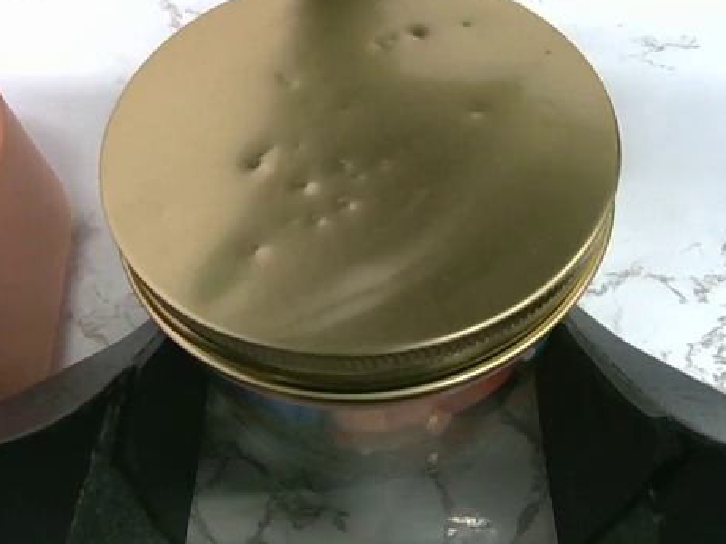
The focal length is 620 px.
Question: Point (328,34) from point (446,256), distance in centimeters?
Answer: Roughly 5.0 cm

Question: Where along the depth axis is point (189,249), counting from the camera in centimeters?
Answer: Roughly 8.8 cm

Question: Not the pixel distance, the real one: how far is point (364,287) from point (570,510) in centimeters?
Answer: Roughly 6.8 cm

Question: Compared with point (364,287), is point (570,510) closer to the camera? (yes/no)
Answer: No

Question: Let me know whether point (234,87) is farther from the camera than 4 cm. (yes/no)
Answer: Yes

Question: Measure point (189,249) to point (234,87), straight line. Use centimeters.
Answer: Roughly 3.1 cm

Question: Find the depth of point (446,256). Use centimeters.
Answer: Roughly 8.4 cm

